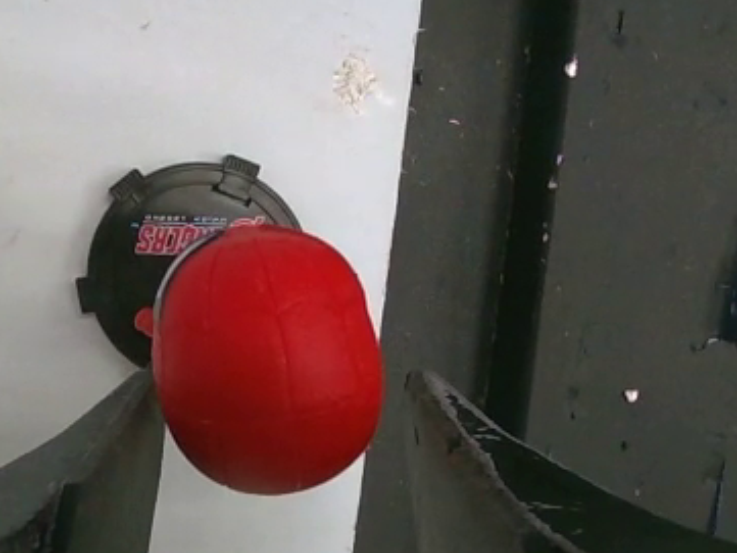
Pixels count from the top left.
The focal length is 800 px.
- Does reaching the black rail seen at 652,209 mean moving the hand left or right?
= right
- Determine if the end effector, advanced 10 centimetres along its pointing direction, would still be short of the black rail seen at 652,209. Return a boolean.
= false
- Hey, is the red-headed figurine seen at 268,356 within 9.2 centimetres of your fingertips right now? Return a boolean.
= true
